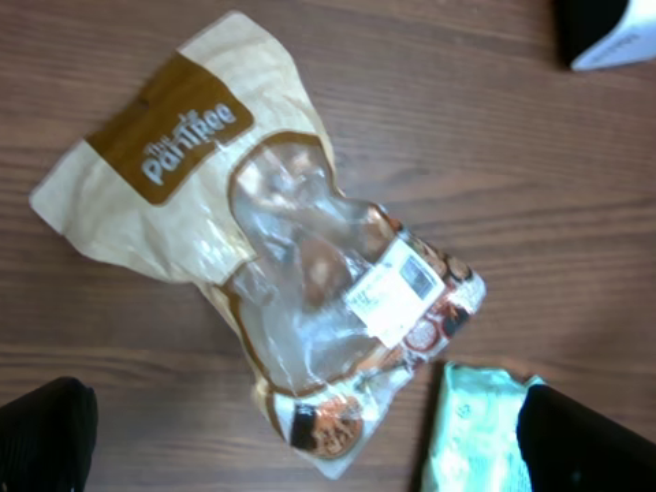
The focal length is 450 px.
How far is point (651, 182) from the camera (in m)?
0.32
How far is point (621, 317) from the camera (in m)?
0.32
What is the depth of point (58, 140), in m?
0.24
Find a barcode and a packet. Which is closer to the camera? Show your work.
Barcode: at (418, 280), depth: about 24.3 cm
Packet: at (190, 197), depth: about 20.6 cm
Comparison: 20.6 < 24.3
Answer: packet
